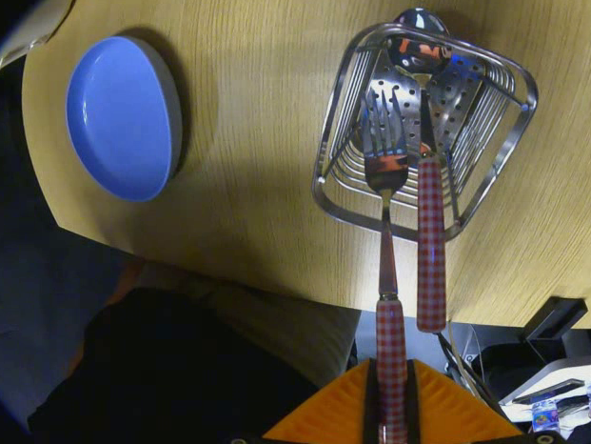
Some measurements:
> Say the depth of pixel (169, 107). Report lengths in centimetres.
The camera is separated from pixel (169, 107) by 23 centimetres.
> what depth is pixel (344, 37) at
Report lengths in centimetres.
From where the picture was taken, pixel (344, 37) is about 17 centimetres away.
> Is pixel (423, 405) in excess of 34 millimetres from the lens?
Yep
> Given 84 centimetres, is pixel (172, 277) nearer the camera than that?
Yep
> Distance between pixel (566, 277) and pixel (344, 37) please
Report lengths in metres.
The straight-line distance between pixel (566, 277) and pixel (344, 37) is 0.31 metres.
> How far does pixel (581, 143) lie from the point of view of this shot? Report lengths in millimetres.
The distance from the camera to pixel (581, 143) is 142 millimetres.
